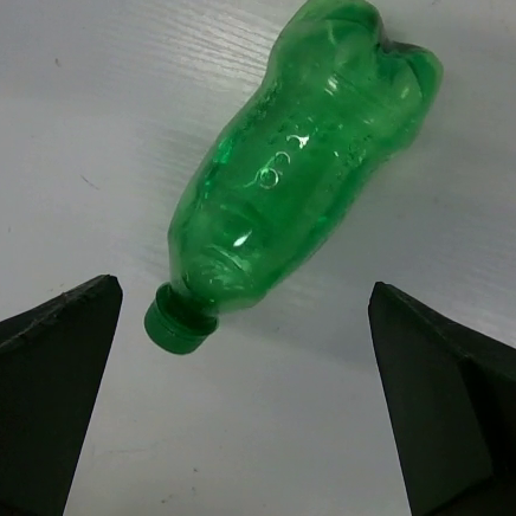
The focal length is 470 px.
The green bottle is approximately 0.06 metres in width.
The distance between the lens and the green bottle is 0.15 metres.
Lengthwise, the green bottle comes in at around 0.15 metres.
